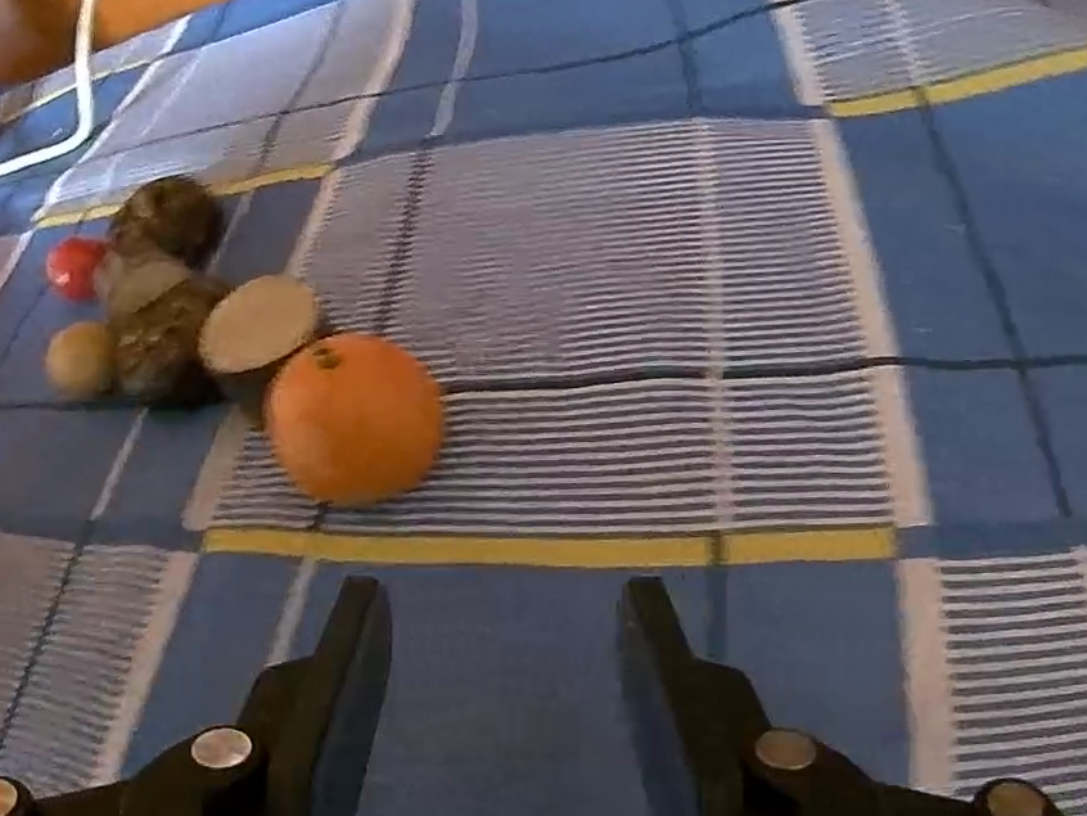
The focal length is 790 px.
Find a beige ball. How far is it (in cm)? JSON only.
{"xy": [79, 356], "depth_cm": 22.6}
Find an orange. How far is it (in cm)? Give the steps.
Pixel: (357, 425)
Edges: (265, 419), (442, 419)
Apparent span = 442 − 265 = 177 px
Real span ≈ 4.1 cm
Depth = focal length × real span ÷ apparent span = 790 × 4.1 ÷ 177 = 18.3 cm
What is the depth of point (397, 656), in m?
0.158
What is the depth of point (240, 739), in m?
0.075
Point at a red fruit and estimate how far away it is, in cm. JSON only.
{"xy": [71, 264], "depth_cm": 26.7}
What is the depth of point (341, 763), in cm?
8.0
